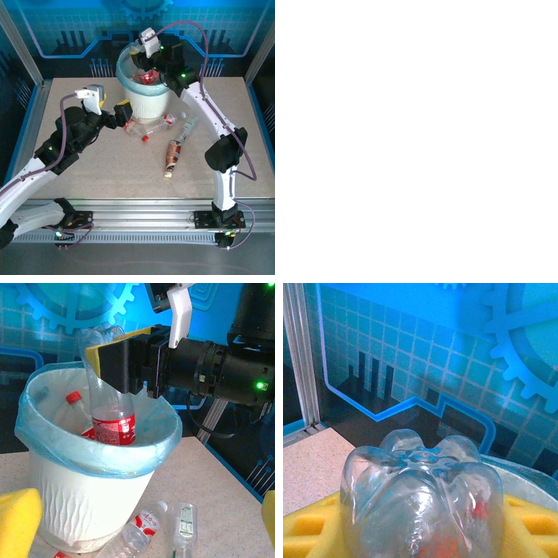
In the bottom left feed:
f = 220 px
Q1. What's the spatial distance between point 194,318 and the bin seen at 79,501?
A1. approx. 57.1 centimeters

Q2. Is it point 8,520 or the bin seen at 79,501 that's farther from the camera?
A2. the bin seen at 79,501

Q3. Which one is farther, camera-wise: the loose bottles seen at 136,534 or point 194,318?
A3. point 194,318

